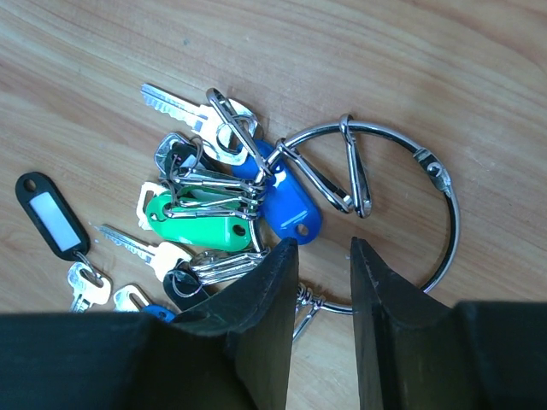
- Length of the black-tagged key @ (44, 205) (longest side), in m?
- 0.045 m
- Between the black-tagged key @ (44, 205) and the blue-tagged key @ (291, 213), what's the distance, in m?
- 0.128 m
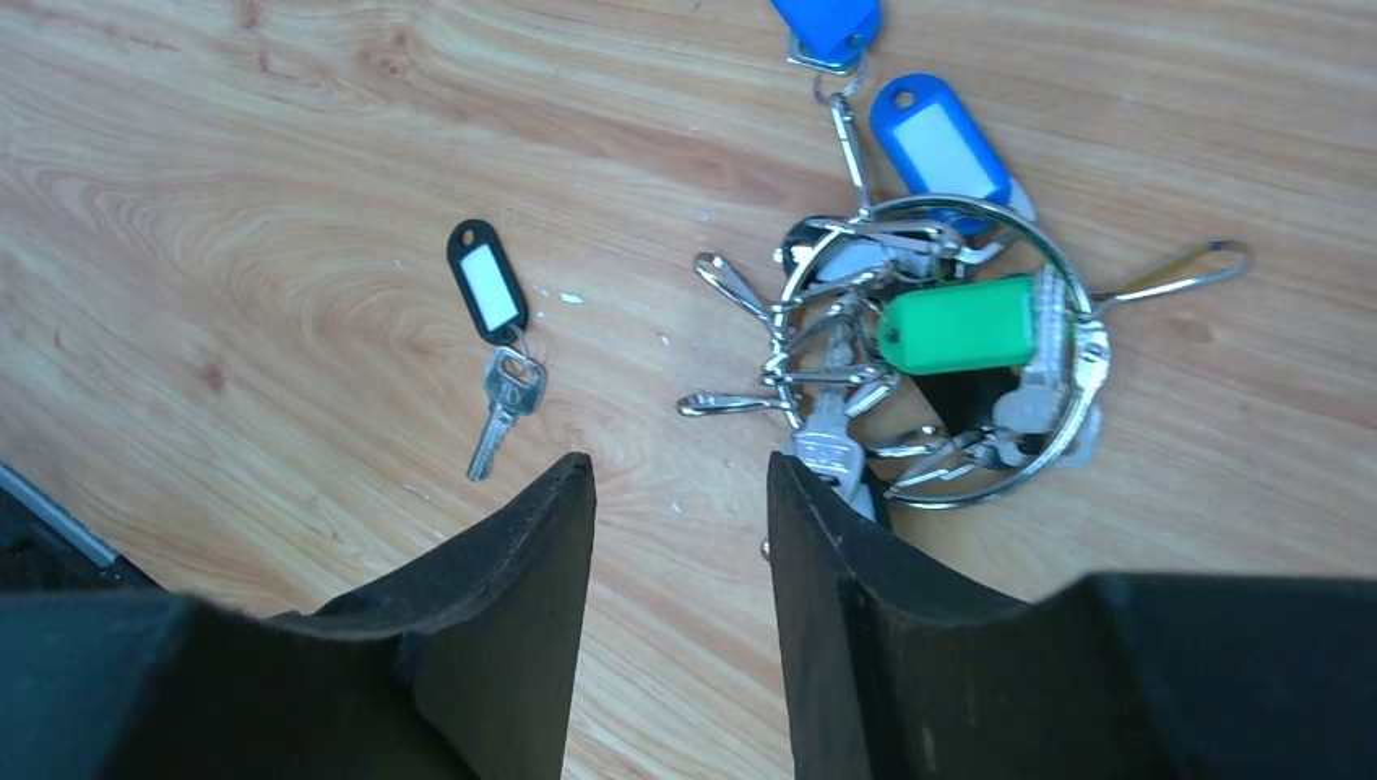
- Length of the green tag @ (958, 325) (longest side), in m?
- 0.038 m
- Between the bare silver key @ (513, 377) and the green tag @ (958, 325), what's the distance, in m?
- 0.148 m
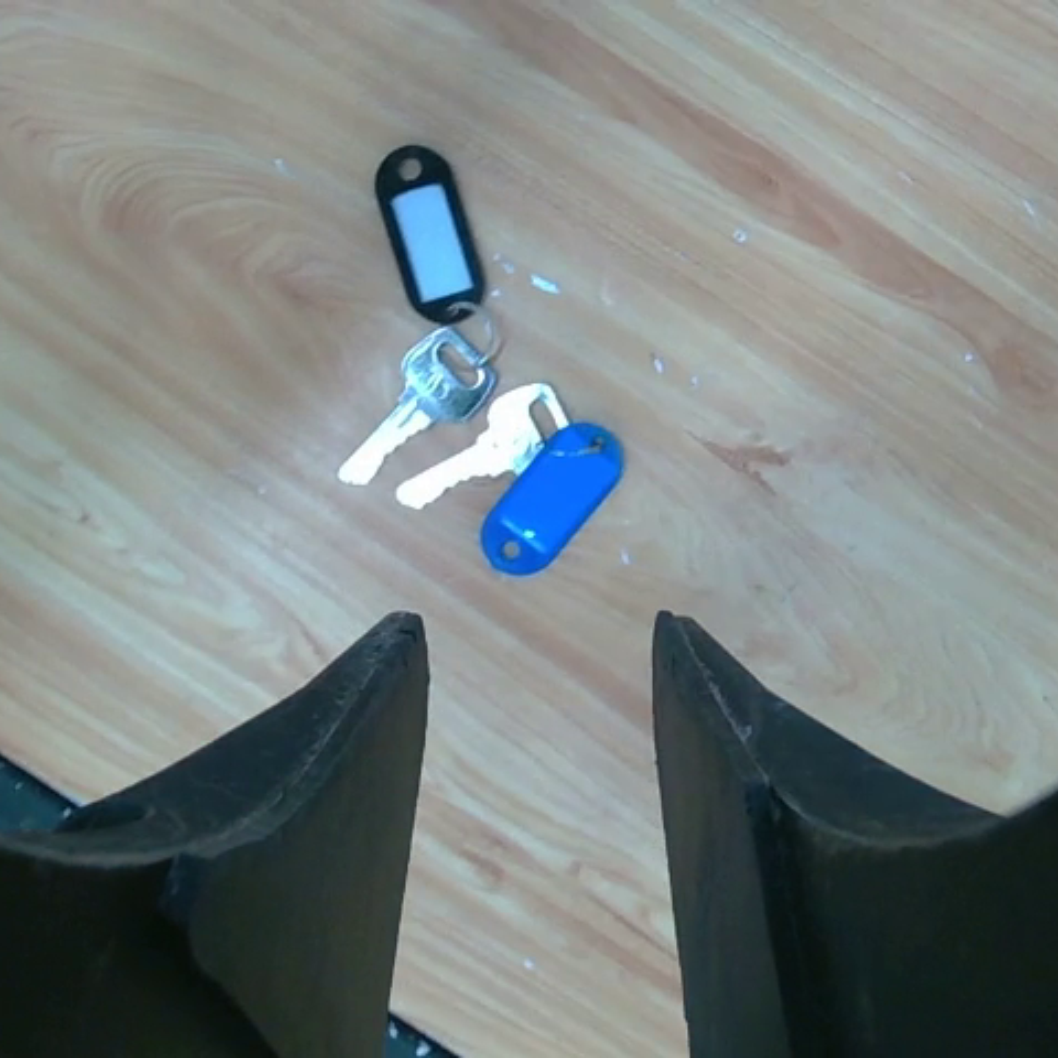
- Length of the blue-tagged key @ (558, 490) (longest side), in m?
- 0.049 m
